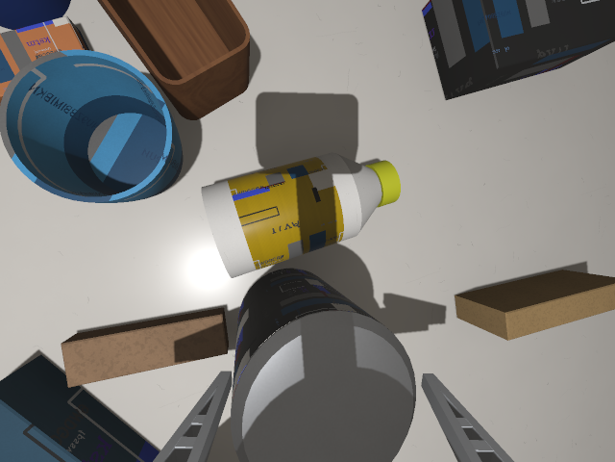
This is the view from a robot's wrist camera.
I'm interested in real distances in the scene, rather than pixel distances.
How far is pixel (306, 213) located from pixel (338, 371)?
8 cm.

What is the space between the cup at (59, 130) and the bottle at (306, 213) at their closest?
2 cm.

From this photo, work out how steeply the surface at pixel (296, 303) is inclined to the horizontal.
90°.

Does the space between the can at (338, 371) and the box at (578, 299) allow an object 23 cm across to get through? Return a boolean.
False

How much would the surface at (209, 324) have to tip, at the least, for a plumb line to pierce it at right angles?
0°.

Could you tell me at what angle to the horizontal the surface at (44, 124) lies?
84°.

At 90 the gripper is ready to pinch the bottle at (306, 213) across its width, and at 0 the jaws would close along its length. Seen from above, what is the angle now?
18°.

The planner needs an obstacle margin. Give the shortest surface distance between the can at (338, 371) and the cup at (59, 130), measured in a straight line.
8 cm.

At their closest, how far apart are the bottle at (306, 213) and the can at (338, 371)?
1 cm.

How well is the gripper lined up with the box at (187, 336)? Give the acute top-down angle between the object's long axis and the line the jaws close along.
7°.

